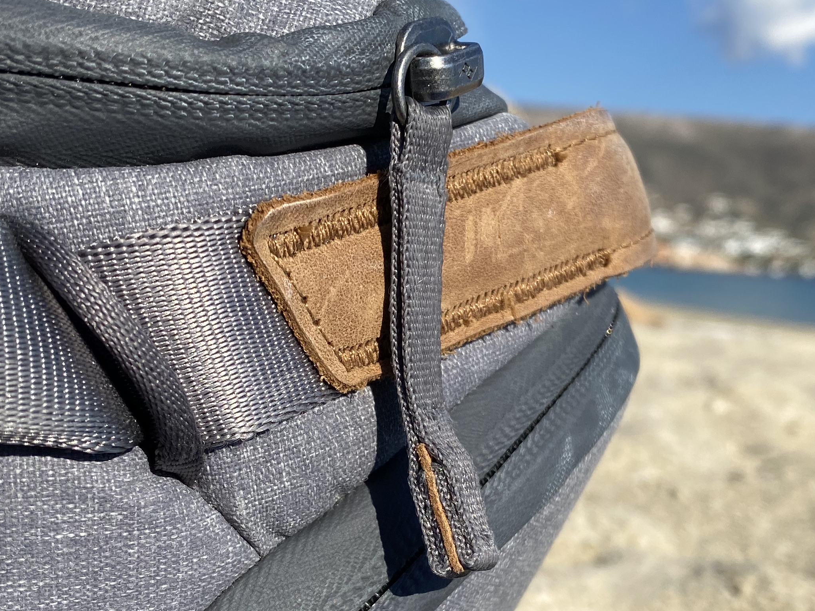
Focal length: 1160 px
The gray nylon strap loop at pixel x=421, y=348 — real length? 6.0 cm
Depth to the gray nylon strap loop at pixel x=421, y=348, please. 14.6 cm
